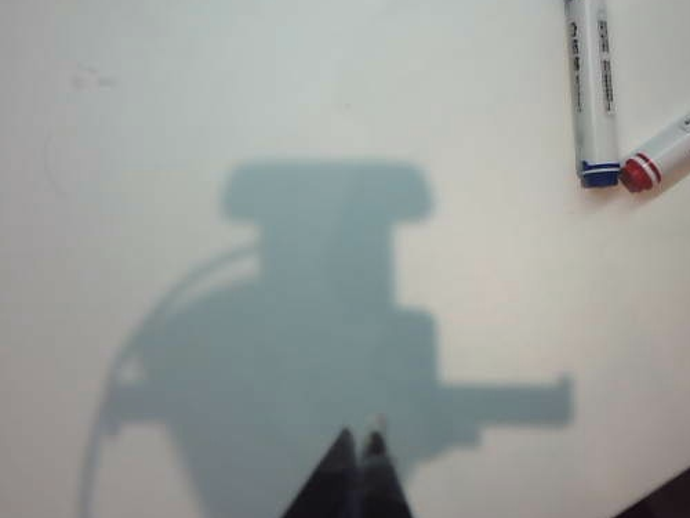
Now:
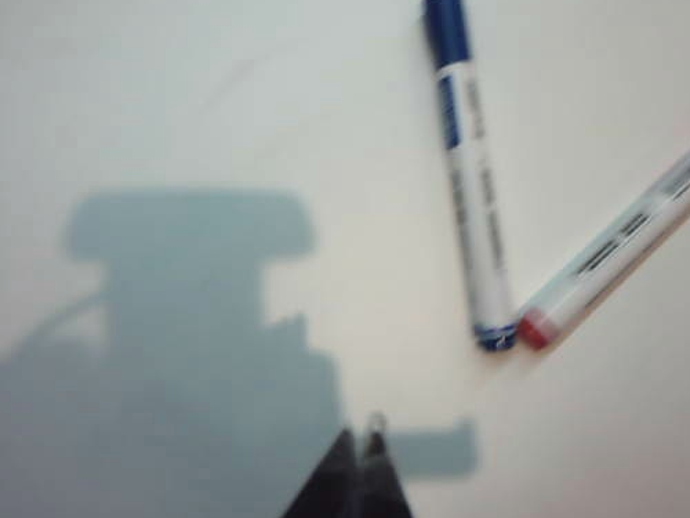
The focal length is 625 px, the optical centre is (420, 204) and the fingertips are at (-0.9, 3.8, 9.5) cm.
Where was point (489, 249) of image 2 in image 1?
[601, 94]
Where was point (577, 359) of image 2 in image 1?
[684, 205]
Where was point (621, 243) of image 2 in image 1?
out of view
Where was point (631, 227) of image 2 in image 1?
out of view
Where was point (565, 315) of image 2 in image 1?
[669, 162]
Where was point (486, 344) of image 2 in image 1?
[591, 181]
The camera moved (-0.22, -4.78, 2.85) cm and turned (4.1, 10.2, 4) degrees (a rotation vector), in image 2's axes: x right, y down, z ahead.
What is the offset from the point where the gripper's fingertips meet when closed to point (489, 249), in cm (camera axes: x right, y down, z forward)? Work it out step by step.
In image 1: (601, 94)
Lens distortion: small
With the camera's turn undone = (601, 94) rotated by (-4.1, -10.2, -4) degrees = (478, 135)
Disparity in y = 135 - 249 = -114 px
Pixels from centre = 135 - 204 = -69 px
Depth = (focal length · move down - pixels from centre · move ahead) / disparity = (625 · (-4.78) - (-69) · 2.85) / (-114) = (-2987.5 - (-196.65)) / (-114) = -2790.85 / (-114) = 24.5 cm
Right of the camera = (x - centre x) · depth / focal length = (489 - 420) · 24.5 / 625 = 2.7 cm
Down from the camera = (y - centre y) · depth / focal length = (249 - 204) · 24.5 / 625 = 1.8 cm
Offset = (right, down, depth) - fingertips = (2.7, 1.8, 24.5) - (-0.9, 3.8, 9.5) = (3.6, -2.0, 15.0) cm
If I closed now, would that point be between the fingertips? no
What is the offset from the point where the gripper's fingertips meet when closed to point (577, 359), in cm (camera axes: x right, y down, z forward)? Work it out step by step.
In image 1: (684, 205)
Lens distortion: small
With the camera's turn undone = (684, 205) rotated by (-4.1, -10.2, -4) degrees = (562, 235)
Disparity in y = 235 - 359 = -124 px
Pixels from centre = 235 - 204 = 31 px
Depth = (focal length · move down - pixels from centre · move ahead) / disparity = (625 · (-4.78) - 31 · 2.85) / (-124) = (-2987.5 - 88.35) / (-124) = -3075.85 / (-124) = 24.8 cm
Right of the camera = (x - centre x) · depth / focal length = (577 - 420) · 24.8 / 625 = 6.2 cm
Down from the camera = (y - centre y) · depth / focal length = (359 - 204) · 24.8 / 625 = 6.2 cm
Offset = (right, down, depth) - fingertips = (6.2, 6.2, 24.8) - (-0.9, 3.8, 9.5) = (7.1, 2.4, 15.3) cm
If I closed now, would that point be between the fingertips? no
